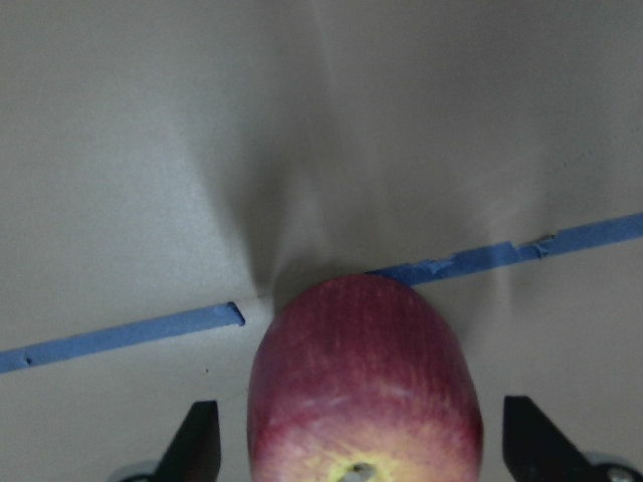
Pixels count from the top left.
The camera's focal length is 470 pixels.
The camera depth at the apple seen at (363, 392) is 12 cm.
